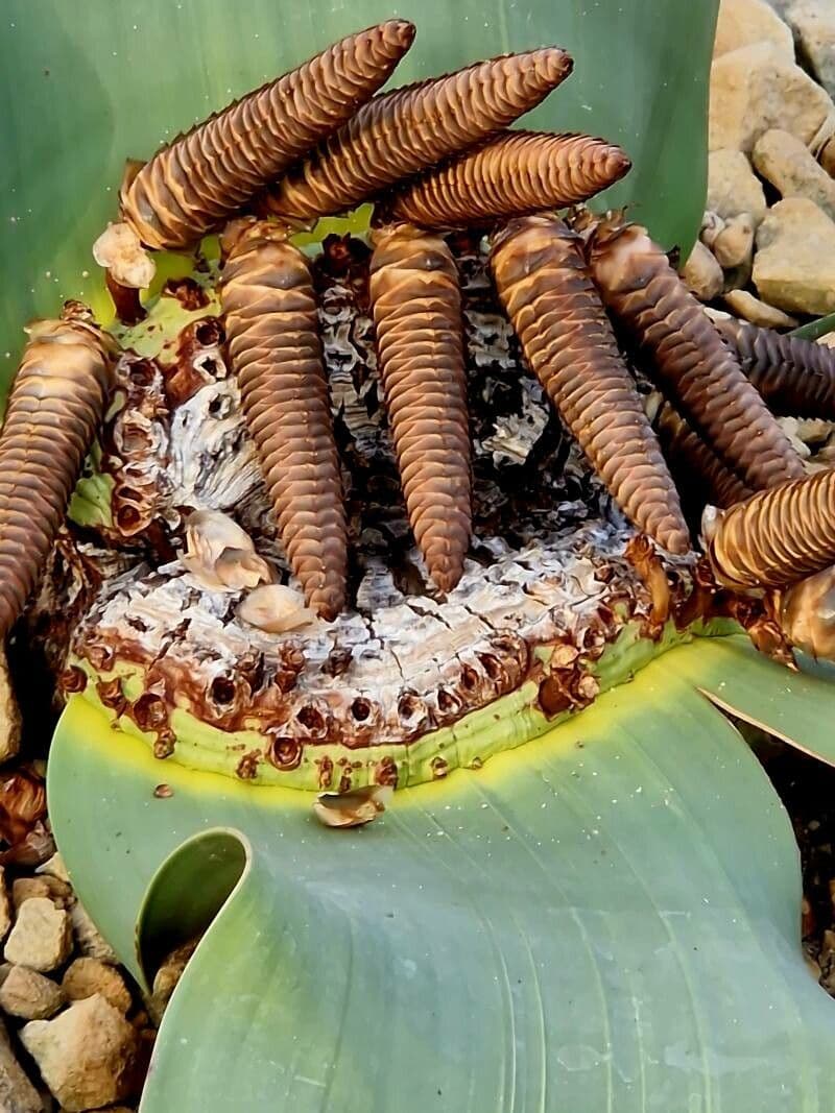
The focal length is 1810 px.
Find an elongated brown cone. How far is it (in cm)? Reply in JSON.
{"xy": [287, 403], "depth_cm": 28.6}
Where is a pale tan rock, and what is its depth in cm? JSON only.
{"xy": [758, 311], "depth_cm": 44.8}
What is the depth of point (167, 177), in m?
0.294
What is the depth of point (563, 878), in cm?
26.7
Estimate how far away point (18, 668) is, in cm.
33.0
